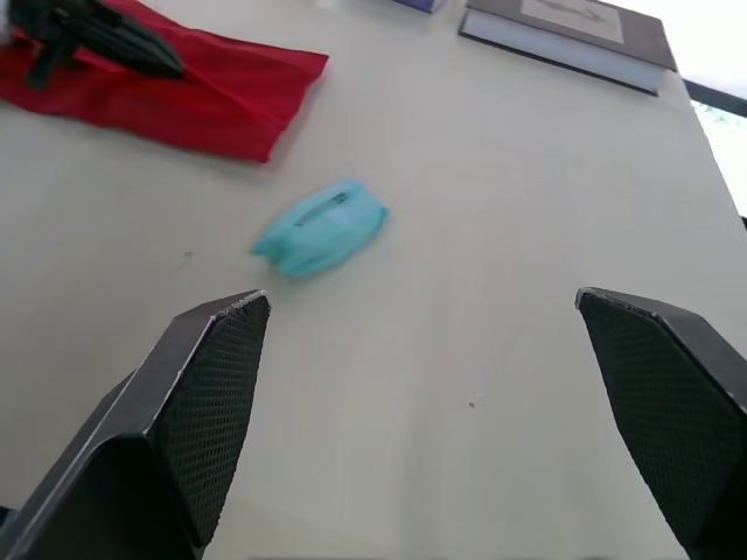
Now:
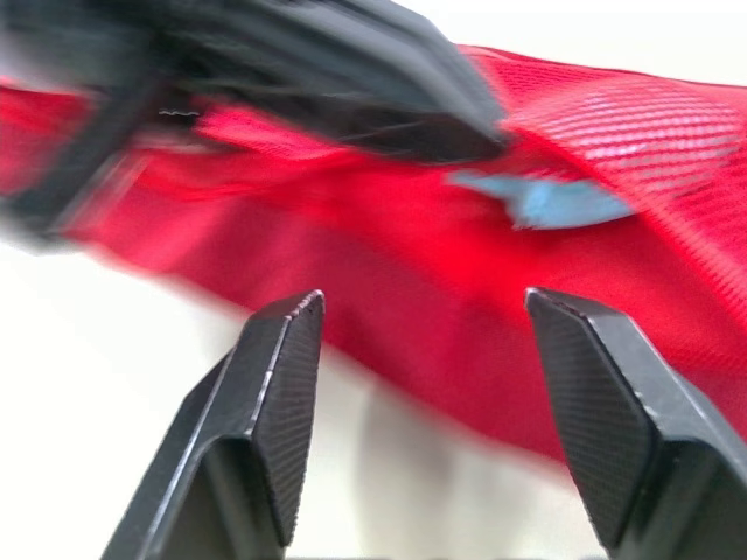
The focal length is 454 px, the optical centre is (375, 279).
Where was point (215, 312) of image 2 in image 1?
[122, 159]
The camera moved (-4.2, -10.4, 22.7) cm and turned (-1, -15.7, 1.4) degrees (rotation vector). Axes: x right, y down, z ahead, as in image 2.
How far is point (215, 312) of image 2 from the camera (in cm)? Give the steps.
In image 1: (122, 159)
Lens distortion: small
Without the rotation = (122, 159) rotated by (1, 15.7, -1.4) degrees = (263, 167)
Disparity in y = 167 - 312 = -145 px
Pixels from centre = 167 - 279 = -112 px
Depth = (focal length · move down - pixels from centre · move ahead) / disparity = (454 · (-10.4) - (-112) · 22.7) / (-145) = (-4721.6 - (-2542.4)) / (-145) = -2179.2 / (-145) = 15.0 cm
